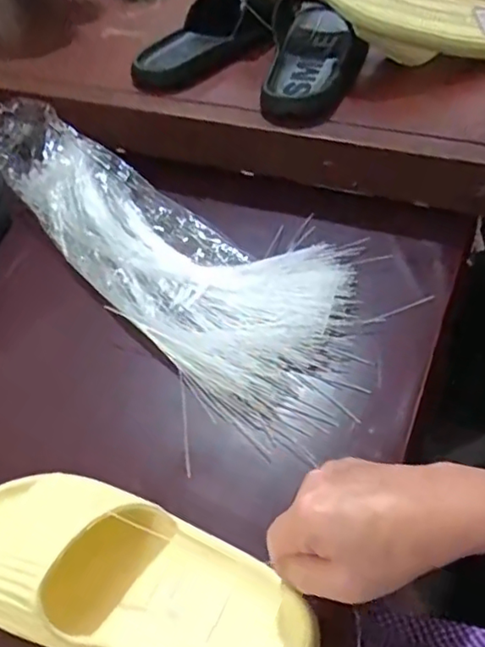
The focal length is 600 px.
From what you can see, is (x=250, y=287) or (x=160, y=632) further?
(x=250, y=287)

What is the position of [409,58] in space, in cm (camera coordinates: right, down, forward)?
(19.7, -31.3, 69.7)

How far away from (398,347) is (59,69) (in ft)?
1.99

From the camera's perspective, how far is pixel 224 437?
495 millimetres

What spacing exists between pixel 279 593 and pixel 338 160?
17.67 inches

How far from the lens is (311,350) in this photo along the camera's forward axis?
53.0cm

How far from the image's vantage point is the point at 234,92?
715 millimetres

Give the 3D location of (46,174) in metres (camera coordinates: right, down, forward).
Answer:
(-0.226, -0.172, 0.701)

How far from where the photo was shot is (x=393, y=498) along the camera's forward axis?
1.081ft

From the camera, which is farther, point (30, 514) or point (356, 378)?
point (356, 378)

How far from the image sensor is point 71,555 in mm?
370

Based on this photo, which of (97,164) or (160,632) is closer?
(160,632)

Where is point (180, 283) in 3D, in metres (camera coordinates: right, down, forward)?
(-0.060, -0.040, 0.593)

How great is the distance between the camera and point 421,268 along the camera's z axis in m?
0.59

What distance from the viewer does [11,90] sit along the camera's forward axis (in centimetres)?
79.4

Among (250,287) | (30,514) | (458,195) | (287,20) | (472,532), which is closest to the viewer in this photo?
(472,532)

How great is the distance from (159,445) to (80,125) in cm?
45.7

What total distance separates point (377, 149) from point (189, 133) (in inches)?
8.99

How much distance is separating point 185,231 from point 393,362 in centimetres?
26.4

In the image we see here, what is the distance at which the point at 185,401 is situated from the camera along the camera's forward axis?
1.702 feet

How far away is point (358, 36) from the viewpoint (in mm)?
702

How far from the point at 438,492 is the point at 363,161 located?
408 mm

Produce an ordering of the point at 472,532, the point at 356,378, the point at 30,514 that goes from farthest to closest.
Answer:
the point at 356,378 > the point at 30,514 > the point at 472,532
